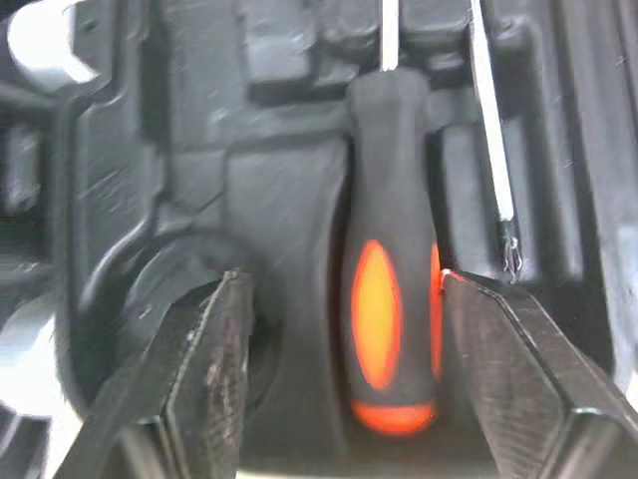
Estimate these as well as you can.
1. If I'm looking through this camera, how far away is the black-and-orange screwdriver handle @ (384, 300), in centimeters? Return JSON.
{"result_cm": 8.8}
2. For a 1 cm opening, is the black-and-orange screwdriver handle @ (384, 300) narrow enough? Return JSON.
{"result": false}
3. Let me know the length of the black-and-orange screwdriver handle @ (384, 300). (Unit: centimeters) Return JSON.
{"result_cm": 8.6}
